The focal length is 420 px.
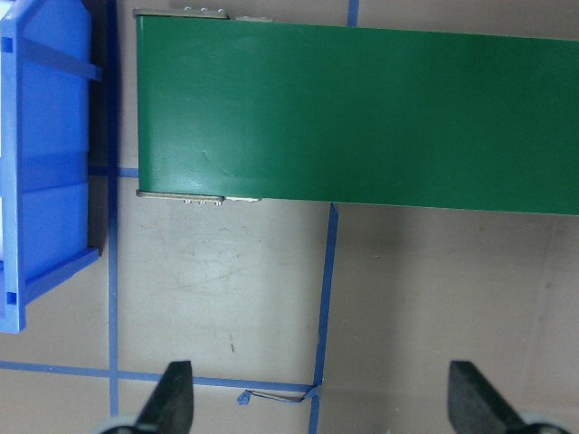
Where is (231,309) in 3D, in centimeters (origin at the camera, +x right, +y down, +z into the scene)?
(-6.9, 10.3, 47.7)

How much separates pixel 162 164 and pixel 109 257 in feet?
0.51

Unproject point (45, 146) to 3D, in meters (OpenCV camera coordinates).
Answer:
(-0.209, -0.062, 0.356)

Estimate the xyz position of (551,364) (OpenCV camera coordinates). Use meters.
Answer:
(0.301, 0.170, 0.485)

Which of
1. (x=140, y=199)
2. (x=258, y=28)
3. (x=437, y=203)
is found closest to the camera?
(x=258, y=28)

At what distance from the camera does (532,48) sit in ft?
1.17

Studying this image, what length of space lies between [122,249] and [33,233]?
0.390ft

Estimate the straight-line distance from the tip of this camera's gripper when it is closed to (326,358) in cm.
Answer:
34.3

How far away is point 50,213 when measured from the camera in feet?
1.24

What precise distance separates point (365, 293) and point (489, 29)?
0.986ft

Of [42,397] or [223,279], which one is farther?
[42,397]

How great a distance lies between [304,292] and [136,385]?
0.755 feet

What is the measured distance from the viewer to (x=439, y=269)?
46.5cm

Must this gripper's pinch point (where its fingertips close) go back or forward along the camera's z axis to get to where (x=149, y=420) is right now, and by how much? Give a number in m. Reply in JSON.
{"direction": "back", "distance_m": 0.051}

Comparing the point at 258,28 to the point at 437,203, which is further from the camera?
the point at 437,203

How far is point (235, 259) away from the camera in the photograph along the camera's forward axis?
46.5 centimetres

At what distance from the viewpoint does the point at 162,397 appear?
119 mm

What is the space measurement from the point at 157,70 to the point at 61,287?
0.28 m

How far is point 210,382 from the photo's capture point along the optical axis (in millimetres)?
494

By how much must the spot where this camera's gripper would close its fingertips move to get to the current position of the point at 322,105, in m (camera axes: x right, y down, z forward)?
(0.014, -0.157, 0.207)

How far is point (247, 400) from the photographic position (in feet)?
1.63

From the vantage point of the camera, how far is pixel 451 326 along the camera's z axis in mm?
477

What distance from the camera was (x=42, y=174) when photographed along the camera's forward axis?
0.36m

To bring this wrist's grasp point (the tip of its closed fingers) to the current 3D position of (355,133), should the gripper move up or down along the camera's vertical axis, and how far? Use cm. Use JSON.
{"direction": "up", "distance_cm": 13.3}

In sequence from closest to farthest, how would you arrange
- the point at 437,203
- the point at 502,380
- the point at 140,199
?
the point at 437,203
the point at 140,199
the point at 502,380

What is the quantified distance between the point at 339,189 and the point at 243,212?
123mm

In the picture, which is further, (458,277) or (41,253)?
(458,277)
